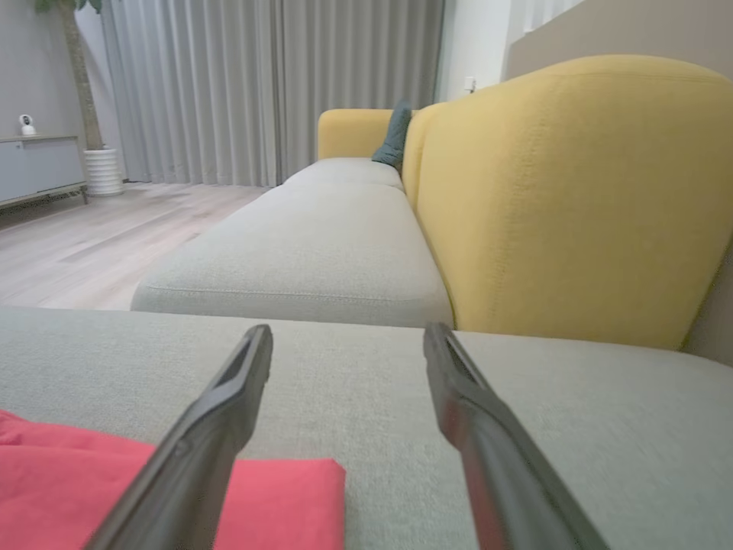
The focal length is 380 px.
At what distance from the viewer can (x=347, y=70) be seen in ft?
11.308

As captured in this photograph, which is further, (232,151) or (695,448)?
(232,151)

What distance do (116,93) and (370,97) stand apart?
2.379m

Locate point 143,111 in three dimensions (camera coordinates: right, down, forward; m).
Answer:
(-2.115, -1.552, 3.538)

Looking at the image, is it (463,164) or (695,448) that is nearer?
(695,448)

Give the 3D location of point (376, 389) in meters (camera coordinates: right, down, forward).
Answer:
(0.008, 0.095, 0.306)

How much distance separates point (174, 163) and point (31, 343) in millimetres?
3873

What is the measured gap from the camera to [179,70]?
3.420 metres

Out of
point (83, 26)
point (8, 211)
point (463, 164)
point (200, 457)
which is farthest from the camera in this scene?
point (83, 26)

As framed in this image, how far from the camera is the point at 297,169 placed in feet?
12.173

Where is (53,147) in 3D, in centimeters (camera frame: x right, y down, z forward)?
(-209.2, -86.2, 240.5)

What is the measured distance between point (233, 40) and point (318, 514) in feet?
13.145

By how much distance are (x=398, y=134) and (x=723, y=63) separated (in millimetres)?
1862

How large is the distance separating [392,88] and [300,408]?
3.672 m

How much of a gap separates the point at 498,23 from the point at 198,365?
6.404 ft

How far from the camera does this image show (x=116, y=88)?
3.455m

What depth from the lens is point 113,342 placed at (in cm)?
36.3

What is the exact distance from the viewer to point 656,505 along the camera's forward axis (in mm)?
222

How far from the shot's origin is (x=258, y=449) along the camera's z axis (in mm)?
238

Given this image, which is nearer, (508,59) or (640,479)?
(640,479)

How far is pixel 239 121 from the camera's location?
3567mm

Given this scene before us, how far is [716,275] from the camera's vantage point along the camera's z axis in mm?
521

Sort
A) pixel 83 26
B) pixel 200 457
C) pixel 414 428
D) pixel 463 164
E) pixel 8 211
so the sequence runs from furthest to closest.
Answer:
pixel 83 26 → pixel 8 211 → pixel 463 164 → pixel 414 428 → pixel 200 457
